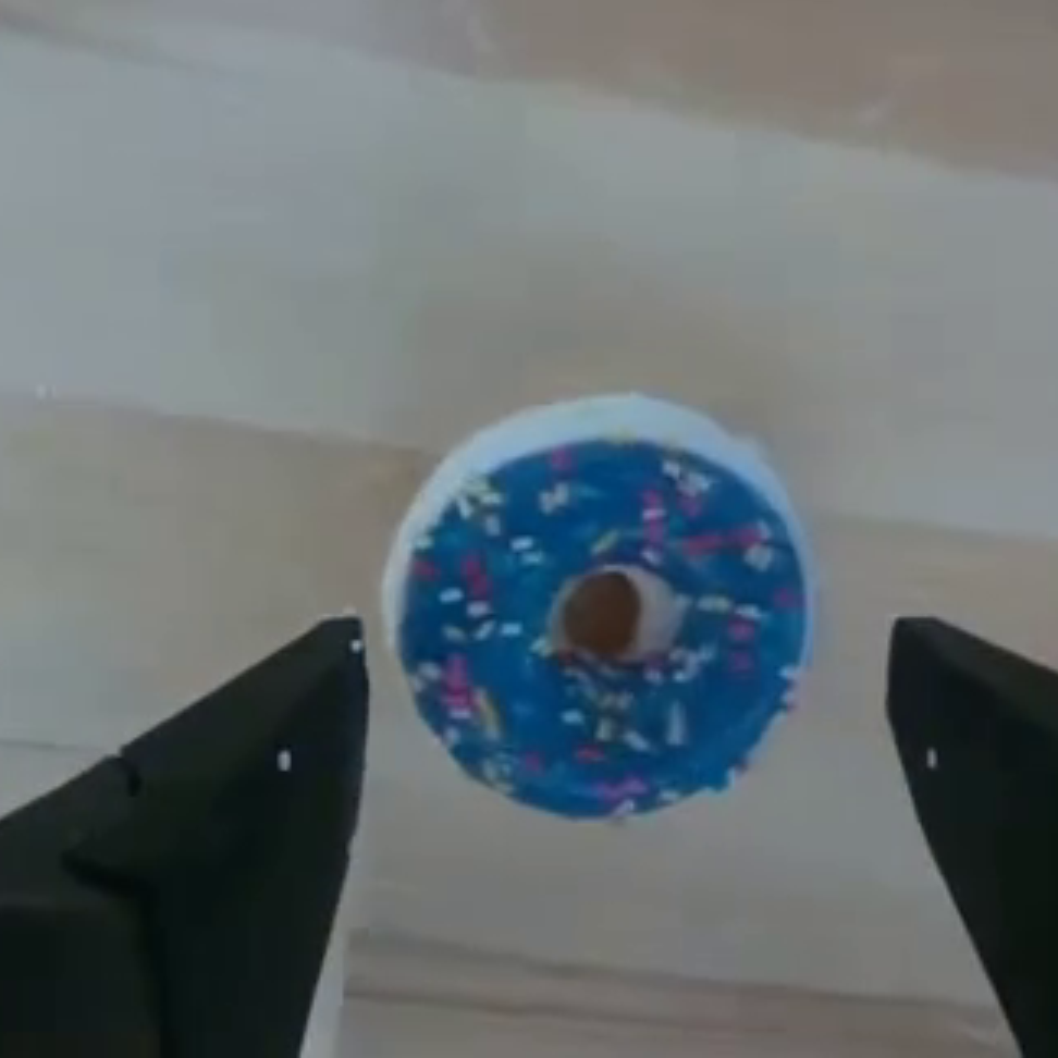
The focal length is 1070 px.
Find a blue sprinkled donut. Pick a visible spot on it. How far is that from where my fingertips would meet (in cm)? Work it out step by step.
Where the fingertips would meet: at (632, 658), depth ≈ 10.9 cm
Blue sprinkled donut: at (586, 733), depth ≈ 11.3 cm
Ahead = object depth − fingertip depth = 11.3 − 10.9 = 0.4 cm
Right of the fingertips ≈ -0.5 cm
Down from the fingertips ≈ 0.9 cm
Straight-line distance = √(ahead² + right² + down²) = √(0.4² + (-0.5)² + 0.9²) = 1.1 cm
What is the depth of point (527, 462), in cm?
10.8
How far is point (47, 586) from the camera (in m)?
0.127
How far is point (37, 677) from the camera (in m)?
0.129
